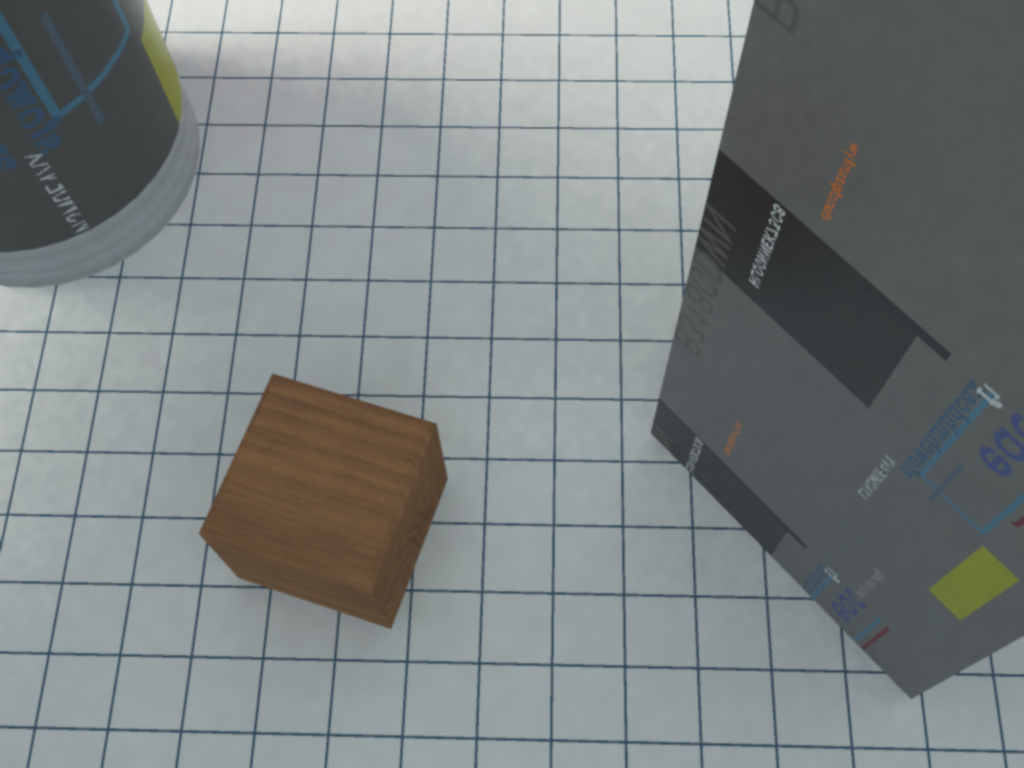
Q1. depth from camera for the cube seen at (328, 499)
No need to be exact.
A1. 8 inches.

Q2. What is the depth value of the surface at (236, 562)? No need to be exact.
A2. 8 inches.

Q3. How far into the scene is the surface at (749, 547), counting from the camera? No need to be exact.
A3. 9 inches.

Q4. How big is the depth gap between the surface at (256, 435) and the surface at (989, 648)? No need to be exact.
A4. 1 inch.

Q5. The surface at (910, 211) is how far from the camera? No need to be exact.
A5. 5 inches.

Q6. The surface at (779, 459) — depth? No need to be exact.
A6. 8 inches.

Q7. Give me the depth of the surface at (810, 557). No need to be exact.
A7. 8 inches.

